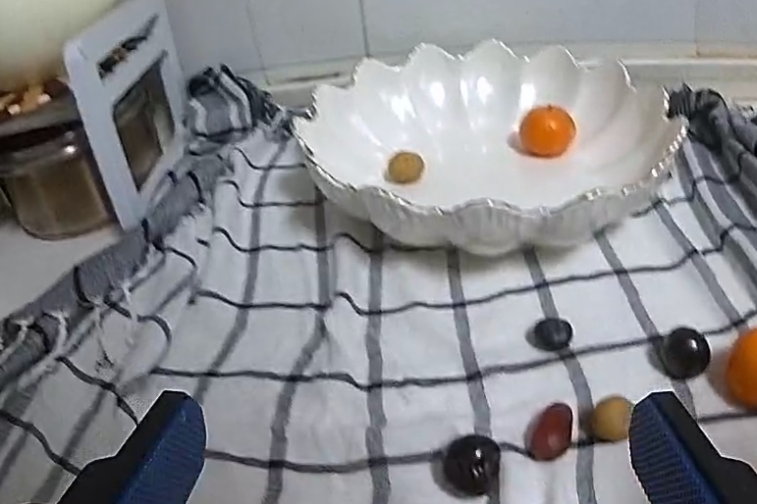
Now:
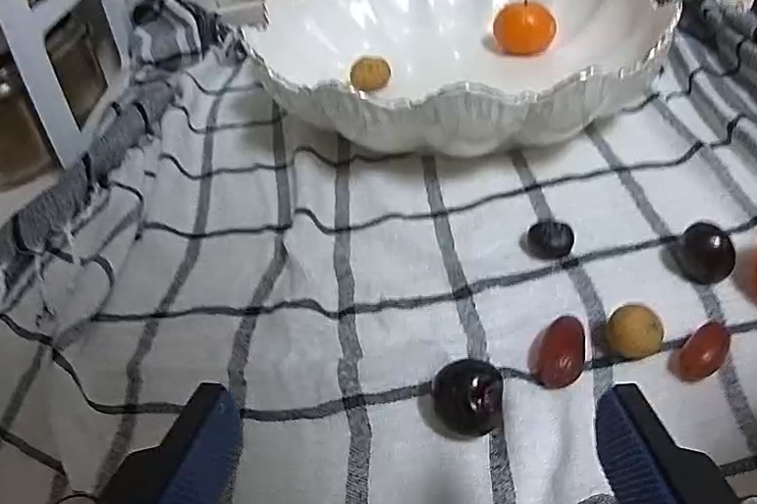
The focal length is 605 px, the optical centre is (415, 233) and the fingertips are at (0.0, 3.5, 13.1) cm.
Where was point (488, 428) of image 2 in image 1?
[486, 491]
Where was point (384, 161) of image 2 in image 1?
[413, 251]
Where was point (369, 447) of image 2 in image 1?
[387, 500]
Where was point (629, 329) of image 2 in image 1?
[609, 417]
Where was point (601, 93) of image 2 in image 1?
[605, 209]
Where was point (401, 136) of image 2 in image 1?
[429, 235]
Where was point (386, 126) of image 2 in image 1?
[417, 226]
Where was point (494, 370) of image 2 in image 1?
[494, 444]
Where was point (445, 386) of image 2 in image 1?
[453, 455]
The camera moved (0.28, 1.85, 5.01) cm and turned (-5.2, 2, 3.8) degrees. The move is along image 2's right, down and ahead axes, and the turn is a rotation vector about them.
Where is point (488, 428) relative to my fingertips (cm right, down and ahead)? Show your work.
In image 1: (486, 491)
Lens distortion: too large to triangulate
Depth ≈ 20.9 cm
Right of the camera ≈ 2.6 cm
Down from the camera ≈ 7.0 cm
From the fingertips = (right, down, depth) − fingertips = (2.6, 7.0, 20.9) − (0.0, 3.5, 13.1) = (2.6, 3.5, 7.8) cm
Between the fingers? no
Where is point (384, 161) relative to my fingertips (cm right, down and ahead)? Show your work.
In image 1: (413, 251)
Lens distortion: small
With the camera's turn undone = (413, 251) rotated by (5.2, -2, -3.8) degrees = (391, 197)
Shift in y = 197 − 161 = 36 px
Pixels from centre = 197 − 233 = -36 px
Depth = (focal length × move down − pixels from centre × move ahead) ÷ shift = (605 × 1.85 − (-36) × 5.01) ÷ 36 = (1119.25 − (-180.36)) ÷ 36 = 1299.61 ÷ 36 = 36.1 cm
Right of the camera = (x − centre x) × depth ÷ focal length = (384 − 415) × 36.1 ÷ 605 = -1.8 cm
Down from the camera = (y − centre y) × depth ÷ focal length = (161 − 233) × 36.1 ÷ 605 = -4.3 cm
From the fingertips = (right, down, depth) − fingertips = (-1.8, -4.3, 36.1) − (0.0, 3.5, 13.1) = (-1.8, -7.8, 23.0) cm
Between the fingers? no
